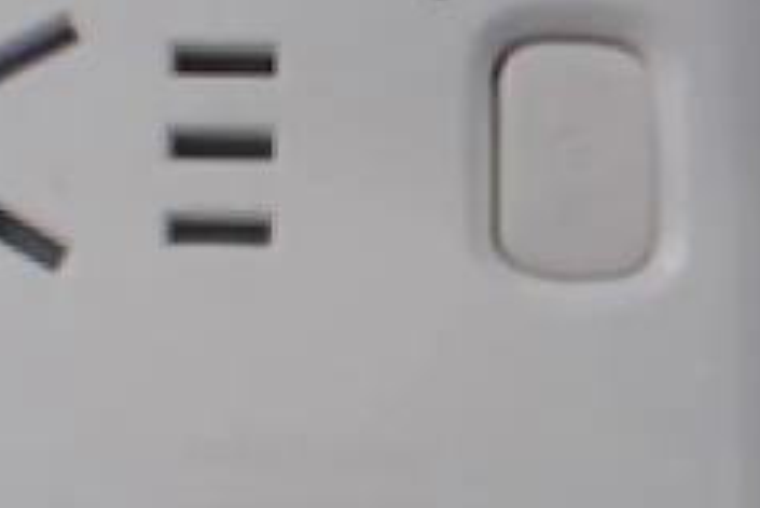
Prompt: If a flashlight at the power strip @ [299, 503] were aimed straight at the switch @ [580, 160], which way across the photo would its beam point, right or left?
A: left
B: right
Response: B

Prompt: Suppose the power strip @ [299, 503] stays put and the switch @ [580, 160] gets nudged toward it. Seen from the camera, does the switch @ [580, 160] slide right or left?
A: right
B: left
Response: B

